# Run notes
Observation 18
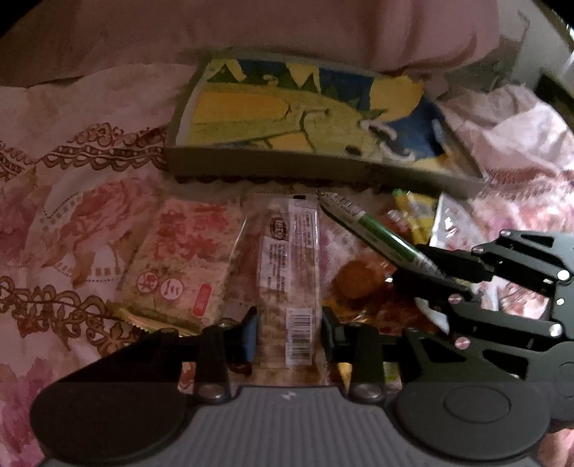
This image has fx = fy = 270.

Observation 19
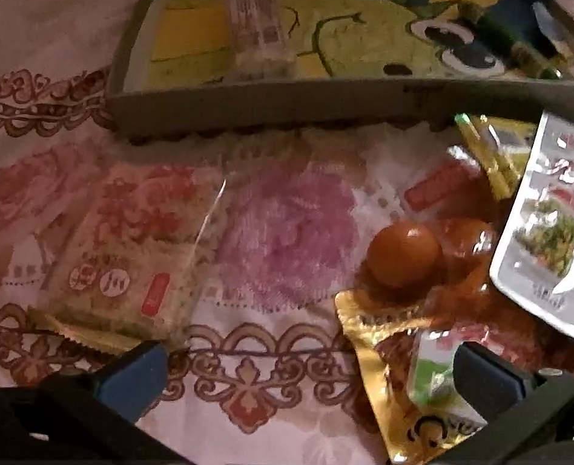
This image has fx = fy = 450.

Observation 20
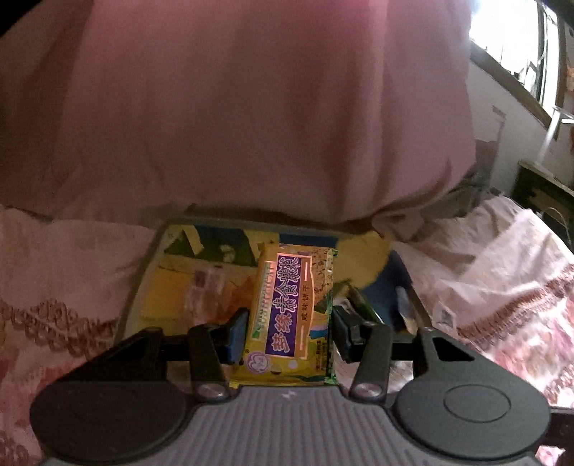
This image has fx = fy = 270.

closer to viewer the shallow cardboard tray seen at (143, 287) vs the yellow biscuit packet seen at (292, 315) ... The yellow biscuit packet.
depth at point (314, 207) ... 494mm.
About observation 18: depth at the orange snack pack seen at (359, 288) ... 185mm.
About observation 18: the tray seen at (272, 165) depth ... 222mm.
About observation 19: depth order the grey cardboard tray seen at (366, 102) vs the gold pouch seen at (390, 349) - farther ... The grey cardboard tray.
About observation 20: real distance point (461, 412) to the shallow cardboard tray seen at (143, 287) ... 314mm.
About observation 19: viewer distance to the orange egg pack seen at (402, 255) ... 197mm.
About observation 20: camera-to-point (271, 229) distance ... 414mm.
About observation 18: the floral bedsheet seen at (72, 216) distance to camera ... 180mm.
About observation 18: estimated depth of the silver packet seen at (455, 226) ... 219mm.
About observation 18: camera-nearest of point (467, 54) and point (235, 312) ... Point (235, 312).
